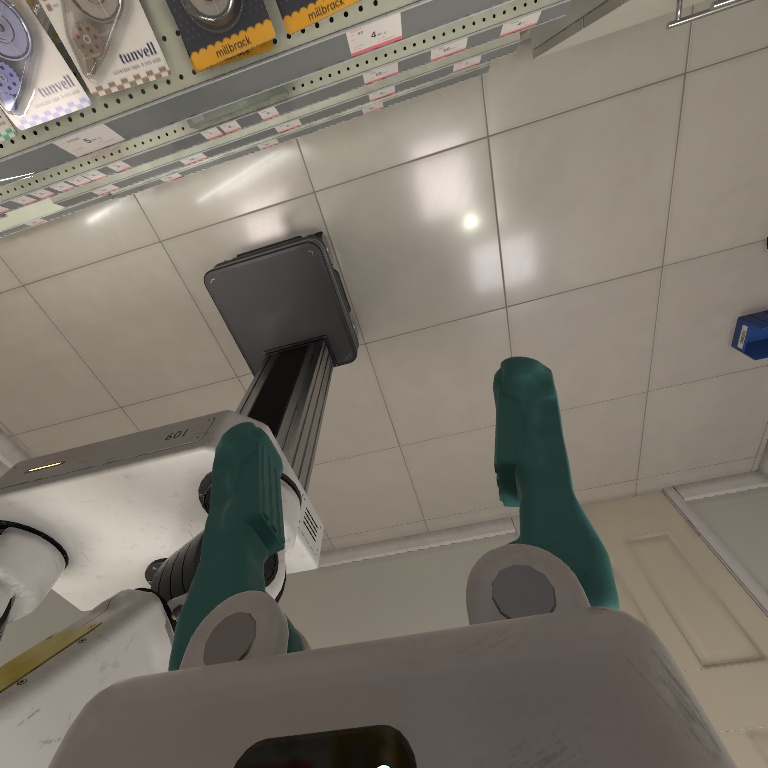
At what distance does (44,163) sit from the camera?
488mm

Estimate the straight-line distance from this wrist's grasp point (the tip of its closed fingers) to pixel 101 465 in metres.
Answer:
0.495

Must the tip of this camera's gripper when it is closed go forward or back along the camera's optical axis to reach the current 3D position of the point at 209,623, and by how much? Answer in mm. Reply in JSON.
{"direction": "back", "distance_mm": 55}

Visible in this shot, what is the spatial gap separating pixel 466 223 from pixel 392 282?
0.342 metres

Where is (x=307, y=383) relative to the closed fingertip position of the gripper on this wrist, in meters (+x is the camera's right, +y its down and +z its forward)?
(-0.216, -0.012, 0.930)

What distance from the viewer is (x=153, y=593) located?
0.300 m

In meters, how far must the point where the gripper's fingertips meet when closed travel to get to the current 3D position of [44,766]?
0.283

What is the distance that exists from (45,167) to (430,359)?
1.332m

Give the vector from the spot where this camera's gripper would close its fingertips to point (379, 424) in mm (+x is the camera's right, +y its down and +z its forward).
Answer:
(-21, 189, 1704)

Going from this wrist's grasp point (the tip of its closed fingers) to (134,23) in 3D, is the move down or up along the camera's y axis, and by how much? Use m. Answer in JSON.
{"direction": "up", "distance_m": 0.394}

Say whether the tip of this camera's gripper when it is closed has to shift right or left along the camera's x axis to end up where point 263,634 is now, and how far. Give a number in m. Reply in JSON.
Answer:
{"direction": "left", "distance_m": 0.020}

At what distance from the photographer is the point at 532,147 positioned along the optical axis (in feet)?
4.028

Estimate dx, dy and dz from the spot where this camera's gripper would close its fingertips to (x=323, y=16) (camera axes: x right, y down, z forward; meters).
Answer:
(-0.064, -0.405, 0.275)

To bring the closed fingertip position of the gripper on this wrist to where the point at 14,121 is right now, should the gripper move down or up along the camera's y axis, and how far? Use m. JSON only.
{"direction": "up", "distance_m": 0.317}

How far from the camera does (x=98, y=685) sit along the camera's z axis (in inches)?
9.38

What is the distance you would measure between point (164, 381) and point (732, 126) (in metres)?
2.329

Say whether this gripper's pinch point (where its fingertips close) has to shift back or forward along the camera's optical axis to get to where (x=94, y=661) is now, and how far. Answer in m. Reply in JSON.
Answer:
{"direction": "forward", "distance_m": 0.118}

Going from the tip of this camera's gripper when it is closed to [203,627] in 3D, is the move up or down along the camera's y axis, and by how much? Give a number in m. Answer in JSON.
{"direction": "down", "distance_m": 0.034}

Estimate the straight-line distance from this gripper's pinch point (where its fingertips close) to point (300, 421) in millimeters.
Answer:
807

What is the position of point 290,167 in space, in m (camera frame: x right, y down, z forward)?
(-0.314, -0.728, 1.247)
